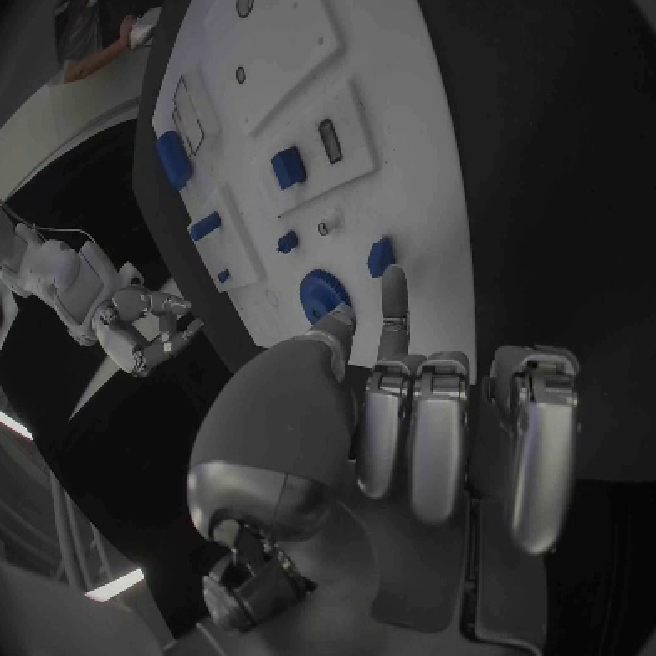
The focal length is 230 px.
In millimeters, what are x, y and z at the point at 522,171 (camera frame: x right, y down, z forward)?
(104, -70, 82)

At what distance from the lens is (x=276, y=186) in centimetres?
17.9

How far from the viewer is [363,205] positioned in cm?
15.2

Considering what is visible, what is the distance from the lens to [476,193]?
106 millimetres

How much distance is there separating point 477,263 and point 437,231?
3.3 cm

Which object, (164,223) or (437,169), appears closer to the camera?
(437,169)

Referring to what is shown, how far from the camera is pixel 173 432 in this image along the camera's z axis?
3.301 ft

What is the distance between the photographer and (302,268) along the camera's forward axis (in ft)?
0.763

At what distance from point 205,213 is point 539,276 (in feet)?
1.159

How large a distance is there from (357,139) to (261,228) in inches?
5.76

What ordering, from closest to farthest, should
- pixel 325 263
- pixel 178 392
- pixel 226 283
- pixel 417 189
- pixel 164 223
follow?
pixel 417 189, pixel 325 263, pixel 226 283, pixel 164 223, pixel 178 392

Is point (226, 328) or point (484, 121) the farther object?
point (226, 328)

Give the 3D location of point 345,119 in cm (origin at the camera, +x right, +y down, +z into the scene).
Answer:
(0.9, -10.2, 11.6)

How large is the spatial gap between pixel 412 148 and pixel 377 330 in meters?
0.134

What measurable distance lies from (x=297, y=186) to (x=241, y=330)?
334 mm

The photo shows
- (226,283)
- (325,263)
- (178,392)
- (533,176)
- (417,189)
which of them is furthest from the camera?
(178,392)

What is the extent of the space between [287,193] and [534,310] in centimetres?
20.4

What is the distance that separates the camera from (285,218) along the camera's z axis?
207 mm

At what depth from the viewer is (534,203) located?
0.085 metres

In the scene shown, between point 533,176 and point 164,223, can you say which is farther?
point 164,223

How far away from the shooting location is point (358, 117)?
0.112 m

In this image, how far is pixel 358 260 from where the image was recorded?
0.182 m

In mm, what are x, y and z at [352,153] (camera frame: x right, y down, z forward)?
(14, -89, 127)
